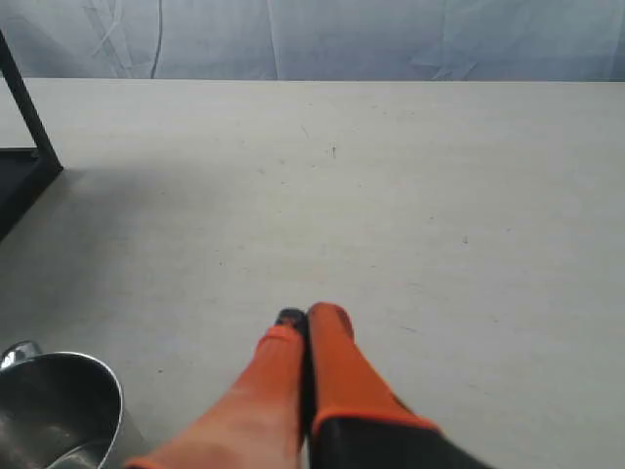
<question>Find the distance between the surface at (213, 65) and the camera. Measure in millimeters. Format: JSON</question>
<answer>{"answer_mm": 781}</answer>
<question>What's the depth of the surface at (45, 114) in this frame, in millimeters? Format: JSON</question>
<answer>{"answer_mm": 644}</answer>
<question>At what distance from the camera does the surface at (399, 21) appear, in millimeters? Format: JSON</question>
<answer>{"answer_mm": 669}</answer>
<question>How far back from the lens is the surface at (611, 265), in millimeters? Format: JSON</question>
<answer>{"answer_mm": 357}</answer>
<question>Please identify which of the surface at (276, 161) and the surface at (145, 410) is nearest the camera. Format: JSON</question>
<answer>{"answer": "surface at (145, 410)"}</answer>
